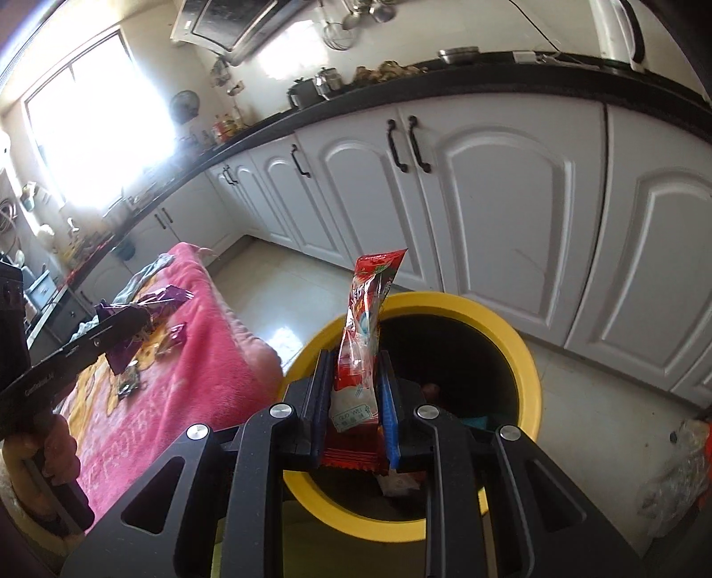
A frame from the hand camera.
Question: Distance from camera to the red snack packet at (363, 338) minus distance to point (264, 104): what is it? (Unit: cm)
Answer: about -141.2 cm

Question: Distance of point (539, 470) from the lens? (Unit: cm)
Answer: about 4.9 cm

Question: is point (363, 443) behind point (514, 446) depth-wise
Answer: yes

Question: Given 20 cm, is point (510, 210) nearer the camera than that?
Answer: no

